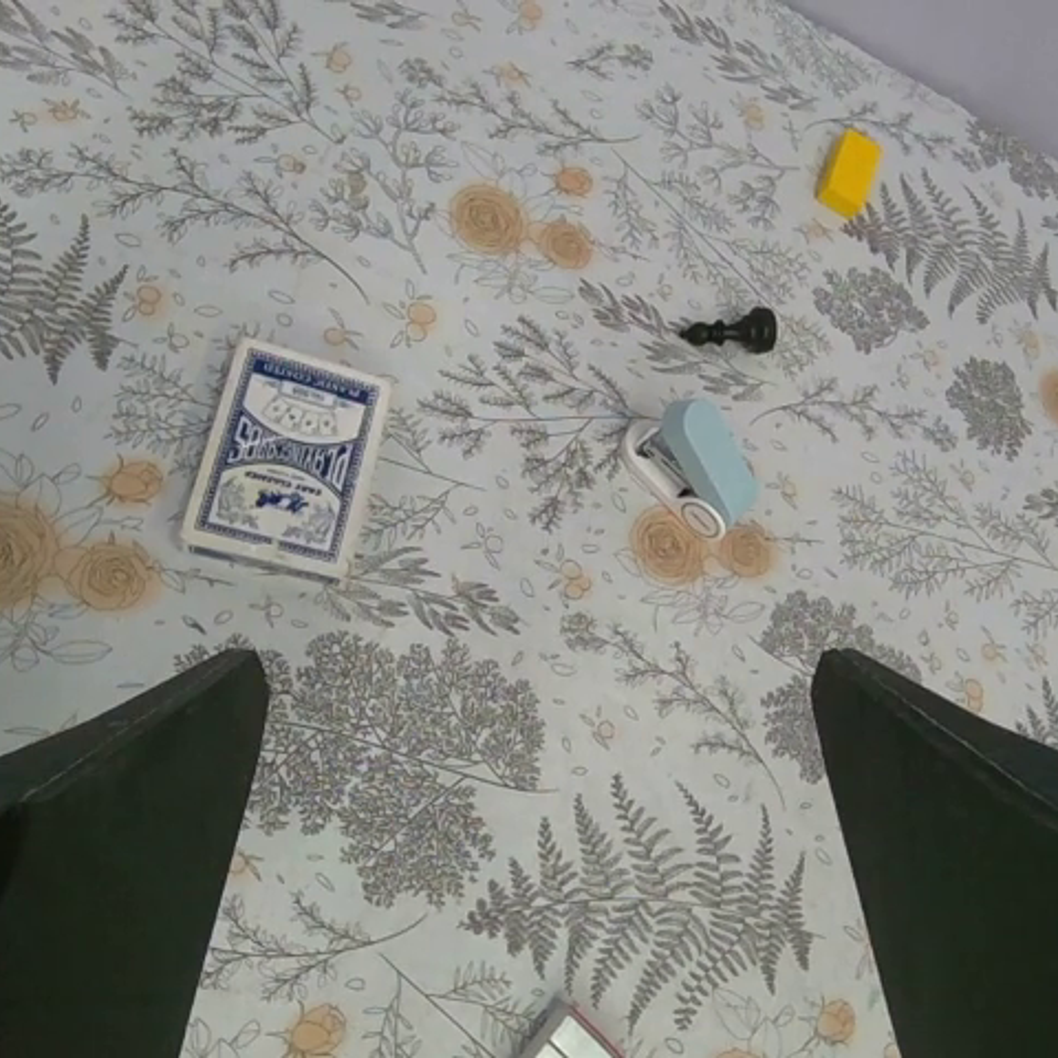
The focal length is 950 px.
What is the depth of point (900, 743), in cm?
11.3
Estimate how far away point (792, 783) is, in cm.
43.4
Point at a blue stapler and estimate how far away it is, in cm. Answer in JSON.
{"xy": [704, 461], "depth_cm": 41.5}
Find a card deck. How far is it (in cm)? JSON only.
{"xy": [285, 457], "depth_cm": 38.0}
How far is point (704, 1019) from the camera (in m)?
0.391
